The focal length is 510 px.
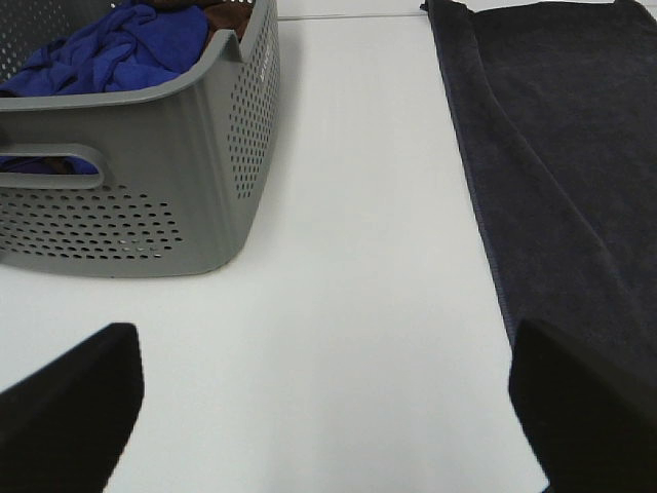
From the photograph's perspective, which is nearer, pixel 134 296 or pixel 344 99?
pixel 134 296

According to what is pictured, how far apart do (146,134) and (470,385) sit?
273mm

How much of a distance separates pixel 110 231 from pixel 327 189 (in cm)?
20.0

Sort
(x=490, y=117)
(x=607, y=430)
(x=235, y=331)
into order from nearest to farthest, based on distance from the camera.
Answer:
(x=607, y=430)
(x=235, y=331)
(x=490, y=117)

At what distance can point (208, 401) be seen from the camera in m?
0.357

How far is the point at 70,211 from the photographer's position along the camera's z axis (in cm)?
34.5

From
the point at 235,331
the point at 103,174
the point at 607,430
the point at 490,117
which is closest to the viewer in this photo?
the point at 607,430

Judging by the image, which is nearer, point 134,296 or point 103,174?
point 103,174

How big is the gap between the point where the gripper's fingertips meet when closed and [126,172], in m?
0.239

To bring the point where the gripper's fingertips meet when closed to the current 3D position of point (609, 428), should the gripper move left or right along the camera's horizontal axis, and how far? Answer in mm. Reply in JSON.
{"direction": "right", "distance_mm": 47}

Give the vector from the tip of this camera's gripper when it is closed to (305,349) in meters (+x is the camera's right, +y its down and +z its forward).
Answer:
(-0.016, 0.062, 0.259)

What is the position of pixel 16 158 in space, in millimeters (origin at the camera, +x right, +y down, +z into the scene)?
(-204, -43, 338)

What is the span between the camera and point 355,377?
0.365m

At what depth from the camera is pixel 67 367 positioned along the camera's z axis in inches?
3.67

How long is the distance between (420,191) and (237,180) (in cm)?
18.1

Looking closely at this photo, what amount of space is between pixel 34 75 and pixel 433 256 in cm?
41.1

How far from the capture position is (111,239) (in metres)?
0.372

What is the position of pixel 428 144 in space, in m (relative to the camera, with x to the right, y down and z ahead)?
(0.105, -0.082, 0.523)

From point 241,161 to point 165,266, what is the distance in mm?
103

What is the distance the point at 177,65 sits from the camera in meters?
0.497

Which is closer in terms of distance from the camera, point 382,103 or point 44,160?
point 44,160

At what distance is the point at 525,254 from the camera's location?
0.429 m

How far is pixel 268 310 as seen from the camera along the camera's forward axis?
40.1 centimetres

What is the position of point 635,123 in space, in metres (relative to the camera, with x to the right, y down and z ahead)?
(0.326, -0.106, 0.539)

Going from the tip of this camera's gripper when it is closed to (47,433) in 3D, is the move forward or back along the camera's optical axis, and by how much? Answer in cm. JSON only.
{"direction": "back", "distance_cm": 3.9}

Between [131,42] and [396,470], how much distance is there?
0.446 metres

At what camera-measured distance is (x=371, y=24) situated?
0.672m
